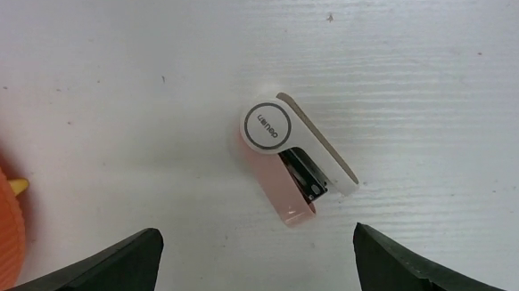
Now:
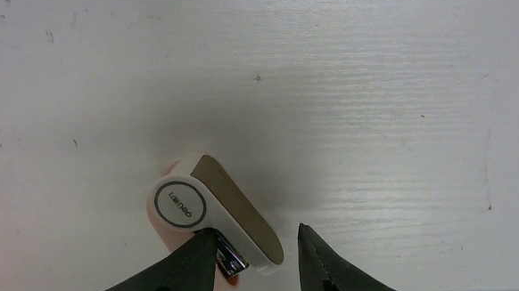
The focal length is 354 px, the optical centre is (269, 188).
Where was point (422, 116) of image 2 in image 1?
[479, 54]
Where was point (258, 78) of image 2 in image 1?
[330, 18]
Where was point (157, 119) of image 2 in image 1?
[238, 57]
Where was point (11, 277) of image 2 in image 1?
[93, 209]
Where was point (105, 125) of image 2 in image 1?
[192, 63]
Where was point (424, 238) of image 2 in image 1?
[478, 177]
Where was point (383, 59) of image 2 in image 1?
out of view
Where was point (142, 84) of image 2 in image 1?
[228, 24]
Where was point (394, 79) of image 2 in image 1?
[454, 19]
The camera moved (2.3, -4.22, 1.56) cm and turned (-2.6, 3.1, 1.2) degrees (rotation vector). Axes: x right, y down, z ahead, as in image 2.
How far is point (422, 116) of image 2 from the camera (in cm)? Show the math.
Match in image 1: (479, 54)
Lens distortion: small
Without the rotation = (479, 54) rotated by (2.6, -3.1, -1.2) degrees = (454, 35)
Disparity in y = 35 − 116 = -81 px
Pixels from centre = 35 − 188 = -153 px
Depth = (focal length × move down − pixels from centre × move ahead) ÷ disparity = (354 × (-4.22) − (-153) × 1.56) ÷ (-81) = (-1493.88 − (-238.68)) ÷ (-81) = -1255.2 ÷ (-81) = 15.5 cm
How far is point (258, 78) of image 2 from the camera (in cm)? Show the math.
Match in image 1: (330, 18)
Lens distortion: small
Without the rotation = (330, 18) rotated by (2.6, -3.1, -1.2) degrees = (308, -2)
Disparity in y = -2 − 78 = -80 px
Pixels from centre = -2 − 188 = -190 px
Depth = (focal length × move down − pixels from centre × move ahead) ÷ disparity = (354 × (-4.22) − (-190) × 1.56) ÷ (-80) = (-1493.88 − (-296.4)) ÷ (-80) = -1197.48 ÷ (-80) = 15.0 cm
